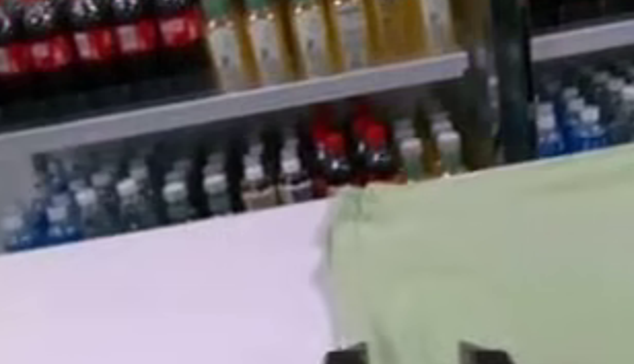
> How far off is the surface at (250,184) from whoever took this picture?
About 124.7 cm from the camera.
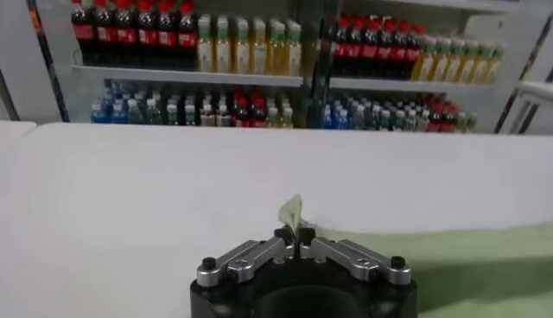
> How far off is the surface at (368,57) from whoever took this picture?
About 124.4 cm from the camera.
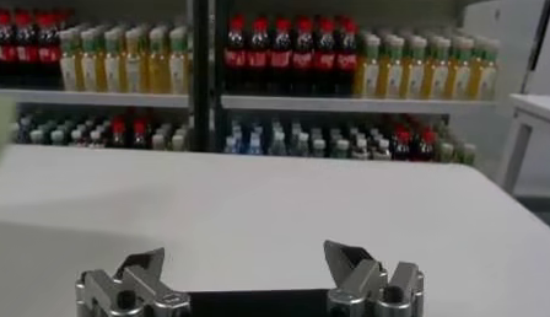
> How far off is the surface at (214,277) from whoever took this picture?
About 36.5 cm from the camera.
